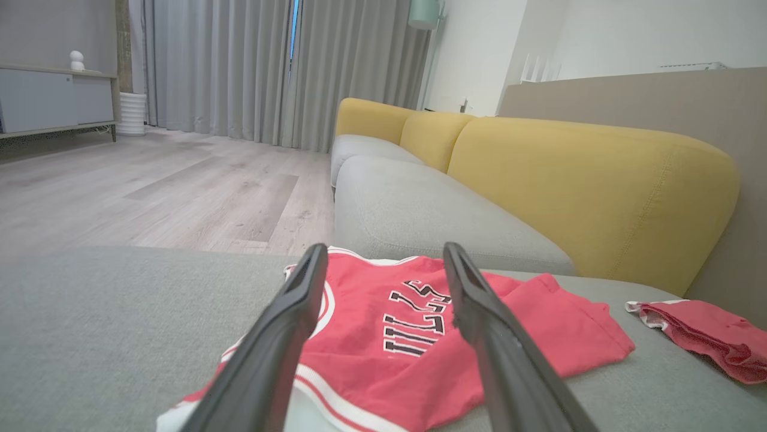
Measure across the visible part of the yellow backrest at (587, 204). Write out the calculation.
Actual size ≈ 40.1 cm
Endpoints: (575, 266), (604, 126)
Size in pixels = √((604 - 575)² + (266 - 126)²) = 143 px
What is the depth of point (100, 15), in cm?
220.8
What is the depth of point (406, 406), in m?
0.19
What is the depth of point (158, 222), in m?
1.17
